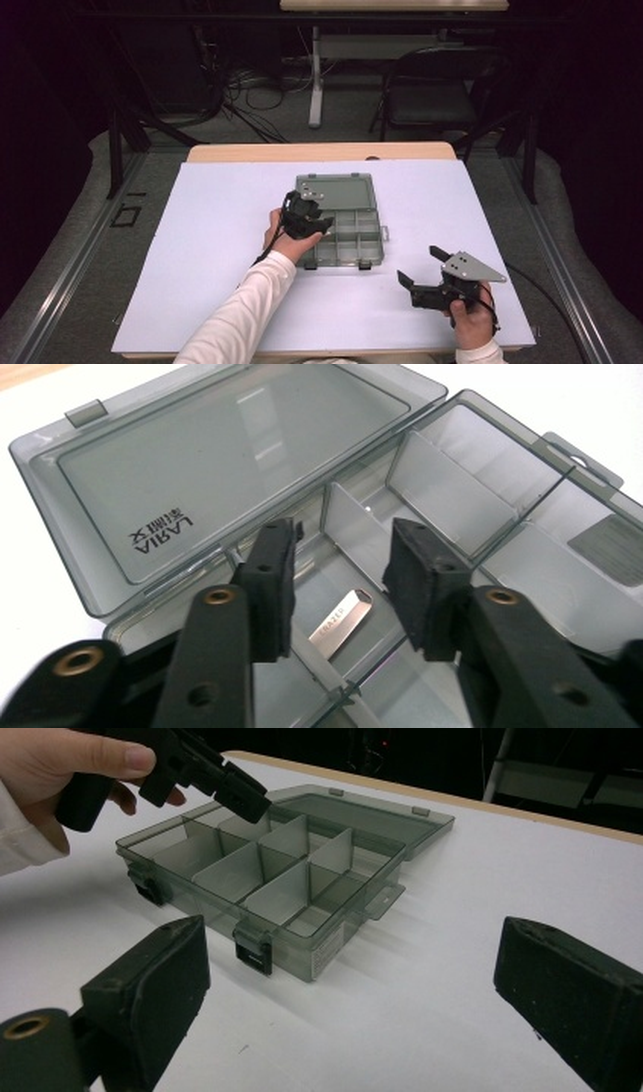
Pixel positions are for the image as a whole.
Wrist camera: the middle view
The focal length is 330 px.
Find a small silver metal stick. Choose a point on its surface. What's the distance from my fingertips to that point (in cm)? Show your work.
Where the fingertips would meet: at (350, 552), depth ≈ 11.2 cm
Small silver metal stick: at (342, 619), depth ≈ 14.8 cm
Forward = object depth - fingertip depth = 14.8 - 11.2 = 3.6 cm
Right of the fingertips ≈ -0.1 cm
Down from the fingertips ≈ 3.1 cm
Total distance = √(forward² + right² + down²) = √(3.6² + (-0.1)² + 3.1²) = 4.8 cm
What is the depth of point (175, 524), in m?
0.147
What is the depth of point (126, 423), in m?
0.190
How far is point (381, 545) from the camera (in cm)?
13.2
